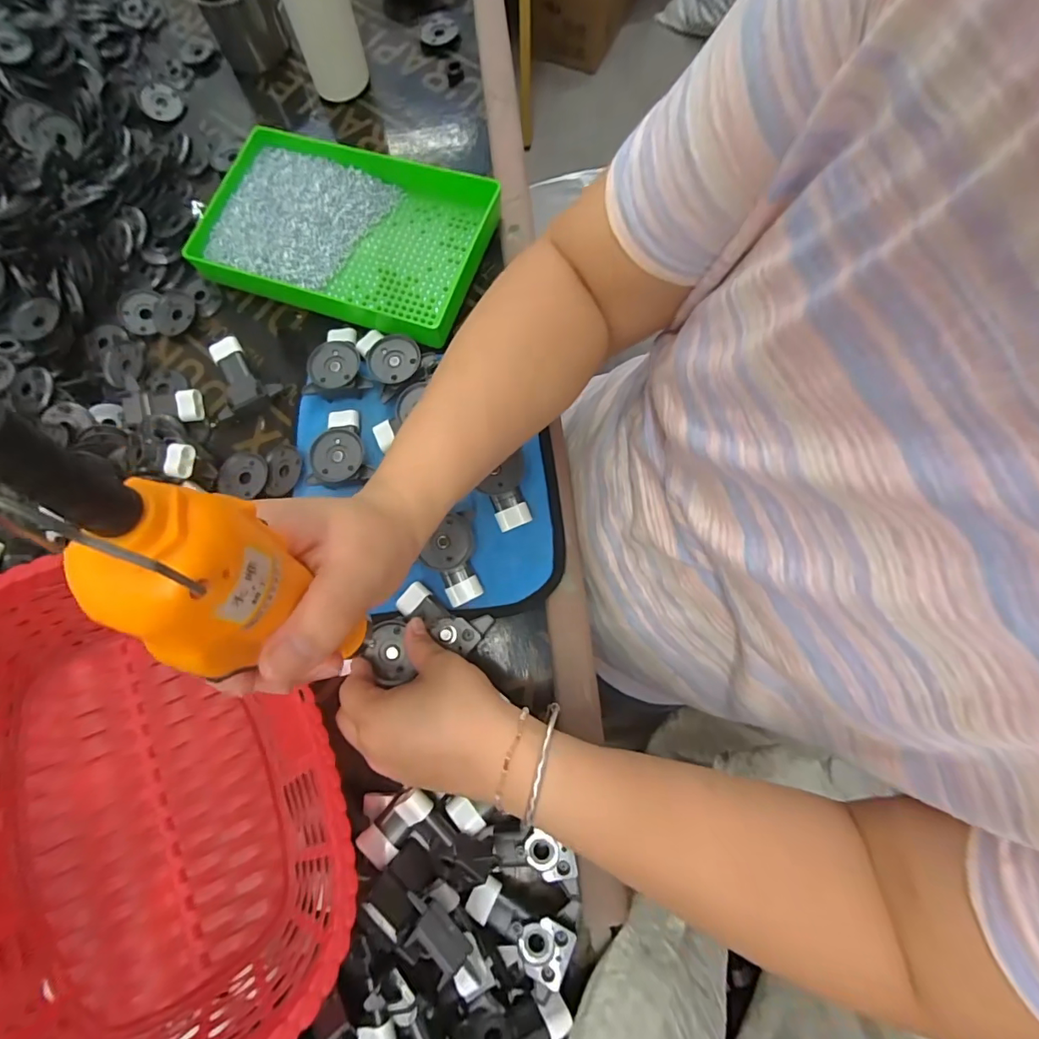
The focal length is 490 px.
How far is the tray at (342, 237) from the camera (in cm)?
42.6
